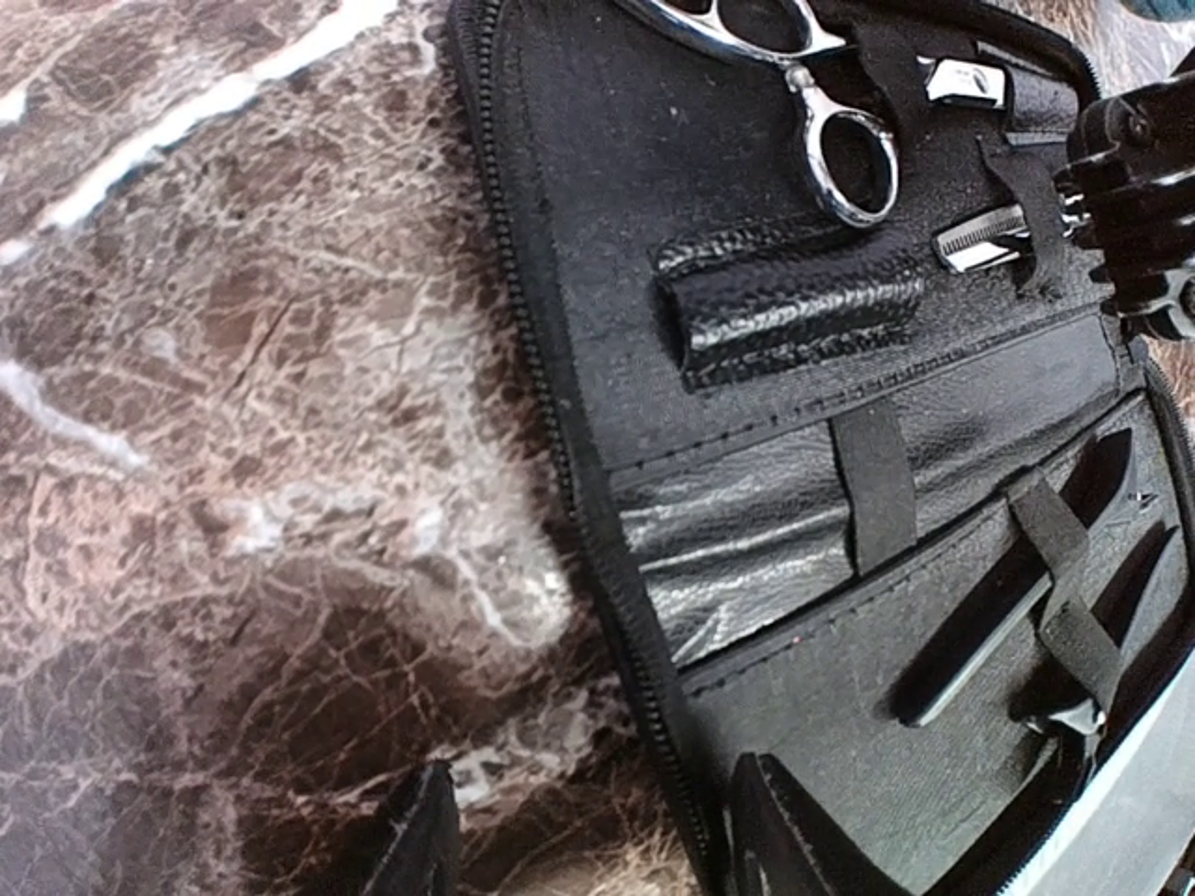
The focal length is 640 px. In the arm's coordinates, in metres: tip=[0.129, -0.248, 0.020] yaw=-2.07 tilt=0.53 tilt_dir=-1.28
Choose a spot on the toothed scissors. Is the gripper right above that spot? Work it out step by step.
Toothed scissors: at (702, 32)
Where the gripper would land: (570, 757)
Gap right in the picture ≈ 0.020 m
Gap up in the picture ≈ 0.124 m
Picture right, in the arm's axes = (cos(yaw), sin(yaw)) = (cos(-2.07), sin(-2.07)) = (-0.479, -0.878)
Picture up, in the arm's axes = (-sin(yaw), cos(yaw)) = (0.878, -0.479)
Move = gap right × picture right + gap up × picture up = 0.020 × (-0.479, -0.878) + 0.124 × (0.878, -0.479) = (0.099, -0.077) m
New position = tip + move = (0.129, -0.248) + (0.099, -0.077) = (0.228, -0.325) m
Distance to move = √(0.099² + (-0.077)²) = 0.125 m
Lined up (within 0.02 m)? 0.125 ≥ 0.02, so no
